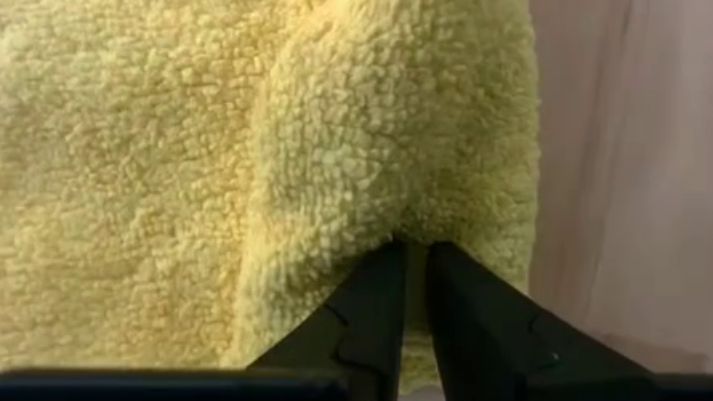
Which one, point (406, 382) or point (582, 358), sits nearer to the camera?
point (582, 358)

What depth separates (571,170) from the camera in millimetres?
99

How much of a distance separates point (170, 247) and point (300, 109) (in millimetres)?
37

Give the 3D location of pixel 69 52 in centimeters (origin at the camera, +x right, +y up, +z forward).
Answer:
(-5.4, 2.8, 9.8)

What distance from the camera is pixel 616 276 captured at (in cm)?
10.1

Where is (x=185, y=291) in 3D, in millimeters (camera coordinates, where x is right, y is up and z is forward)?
(-32, -17, 101)

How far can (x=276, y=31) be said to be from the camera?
98mm

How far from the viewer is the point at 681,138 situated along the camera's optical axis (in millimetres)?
99

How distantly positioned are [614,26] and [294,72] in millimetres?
62

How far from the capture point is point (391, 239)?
0.098 m

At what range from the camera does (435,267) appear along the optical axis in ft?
0.316

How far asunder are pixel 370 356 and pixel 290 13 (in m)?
0.066

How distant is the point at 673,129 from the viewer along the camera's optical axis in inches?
3.89

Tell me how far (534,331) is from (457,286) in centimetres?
1.8

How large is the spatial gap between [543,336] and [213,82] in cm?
7.2

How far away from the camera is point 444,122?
0.091 meters

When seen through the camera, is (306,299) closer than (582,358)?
No

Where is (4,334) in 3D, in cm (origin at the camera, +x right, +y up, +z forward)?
(-6.7, -2.5, 10.1)

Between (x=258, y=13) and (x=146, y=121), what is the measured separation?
0.029 m

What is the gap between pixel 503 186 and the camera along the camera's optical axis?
94mm

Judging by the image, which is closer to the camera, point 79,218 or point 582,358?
point 582,358
